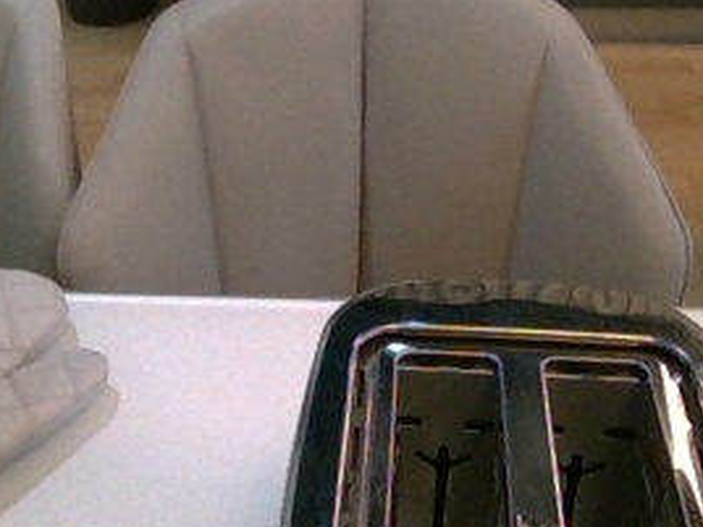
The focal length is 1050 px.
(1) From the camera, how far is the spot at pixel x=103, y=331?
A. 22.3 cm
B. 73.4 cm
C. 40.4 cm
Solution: B
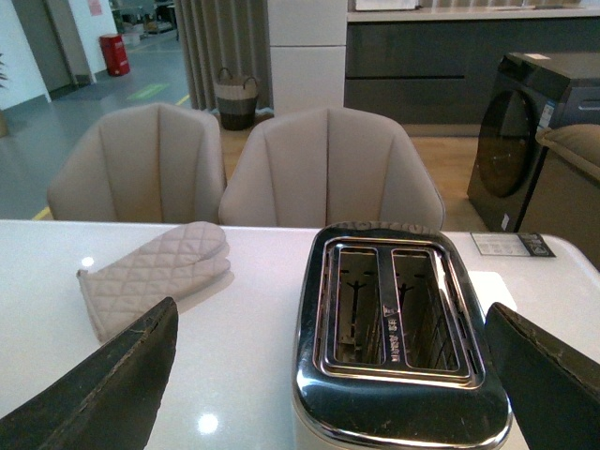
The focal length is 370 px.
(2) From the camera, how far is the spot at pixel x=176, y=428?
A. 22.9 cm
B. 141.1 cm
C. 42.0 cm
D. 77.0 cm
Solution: C
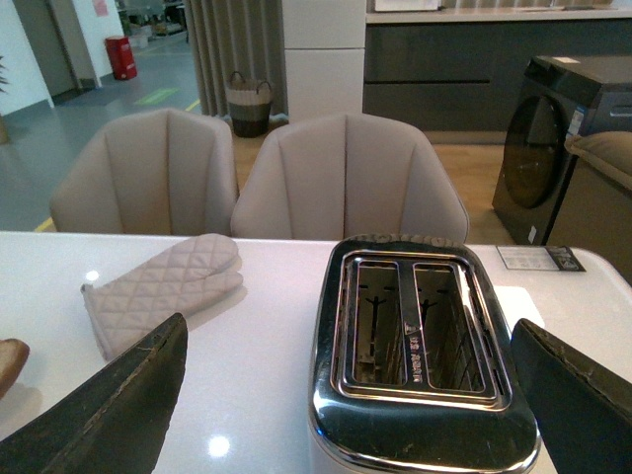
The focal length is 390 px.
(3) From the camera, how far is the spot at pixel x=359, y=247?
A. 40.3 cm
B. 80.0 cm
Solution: A
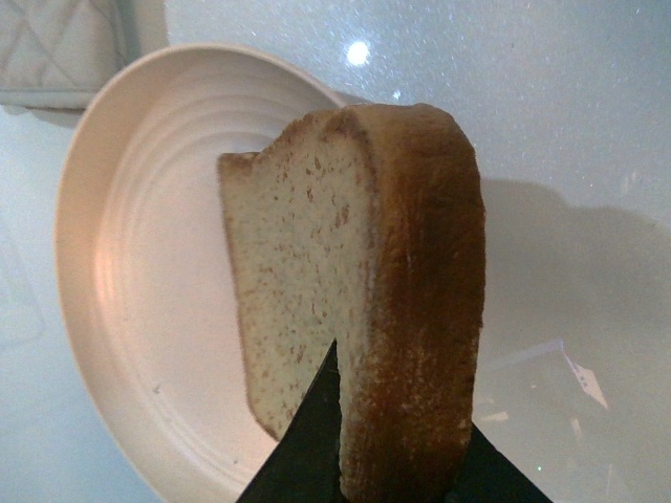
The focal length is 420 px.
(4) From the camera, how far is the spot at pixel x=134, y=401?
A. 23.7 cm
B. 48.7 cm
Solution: A
